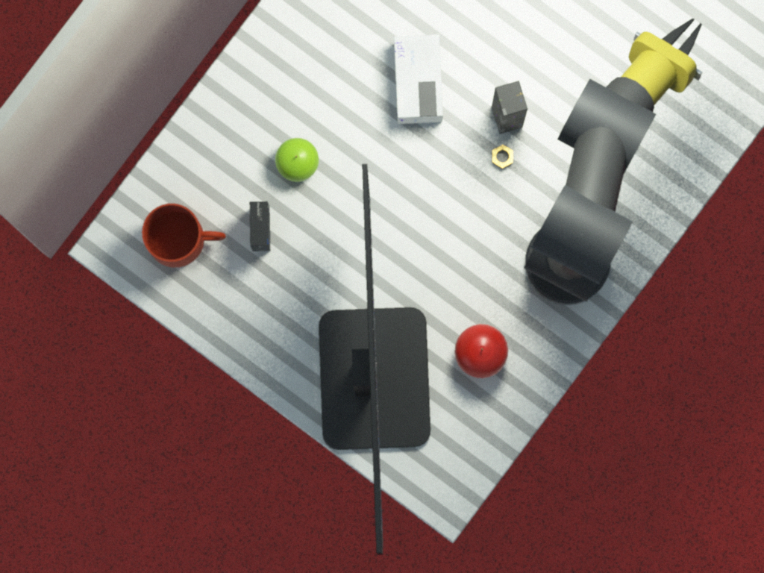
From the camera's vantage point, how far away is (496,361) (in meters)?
5.03

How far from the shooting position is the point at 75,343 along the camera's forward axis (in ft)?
19.69

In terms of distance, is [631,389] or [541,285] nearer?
[541,285]

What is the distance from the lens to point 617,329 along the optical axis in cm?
599.8

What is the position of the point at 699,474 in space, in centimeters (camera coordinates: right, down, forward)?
(58.4, 34.6, 597.3)

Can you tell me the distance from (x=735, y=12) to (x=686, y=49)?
0.34 metres

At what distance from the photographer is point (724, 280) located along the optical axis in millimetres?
6005

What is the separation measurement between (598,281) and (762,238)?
1.46m

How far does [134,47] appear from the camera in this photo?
5.35 metres

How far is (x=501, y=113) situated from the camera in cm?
497.2

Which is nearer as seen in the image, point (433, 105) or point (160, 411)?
point (433, 105)

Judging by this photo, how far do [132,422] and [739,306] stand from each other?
44.94 inches

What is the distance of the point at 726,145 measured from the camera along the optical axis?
512.8 cm

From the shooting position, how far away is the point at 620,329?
599.8cm

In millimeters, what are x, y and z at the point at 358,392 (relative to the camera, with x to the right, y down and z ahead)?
(-36, 163, 4990)

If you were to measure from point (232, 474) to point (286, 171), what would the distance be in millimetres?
1052

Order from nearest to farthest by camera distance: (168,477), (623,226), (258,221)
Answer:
(623,226) → (258,221) → (168,477)

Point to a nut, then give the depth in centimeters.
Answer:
(503, 149), 511.3 centimeters
